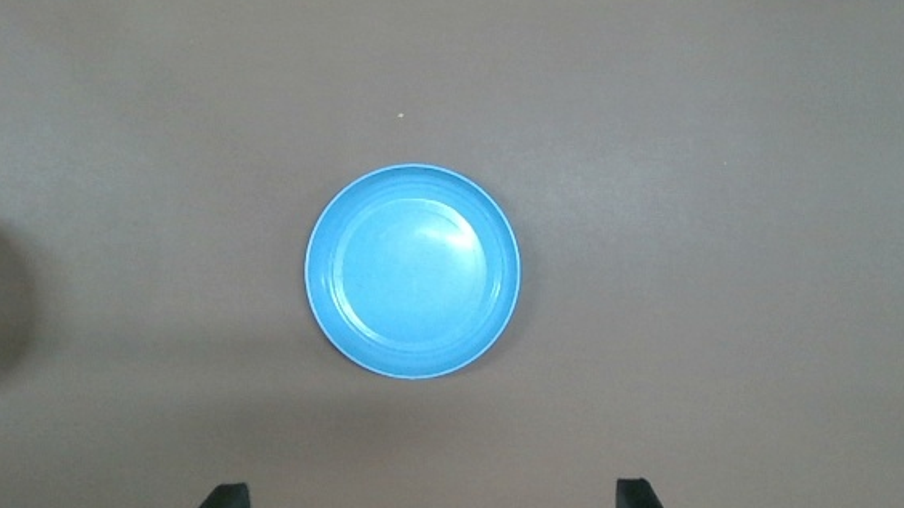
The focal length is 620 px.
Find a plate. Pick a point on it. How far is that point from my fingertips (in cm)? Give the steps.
Where the fingertips would meet: at (434, 492), depth ~ 16.4 cm
Plate: at (414, 270), depth ~ 58.0 cm
Forward = object depth - fingertip depth = 58.0 - 16.4 = 41.6 cm
Right of the fingertips ~ -4.6 cm
Down from the fingertips ~ -5.7 cm
Distance = sqrt(forward**2 + right**2 + down**2) = sqrt(41.6**2 + (-4.6)**2 + (-5.7)**2) = 42.2 cm
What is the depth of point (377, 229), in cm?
57.7
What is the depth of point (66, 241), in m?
0.584
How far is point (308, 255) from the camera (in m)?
0.565
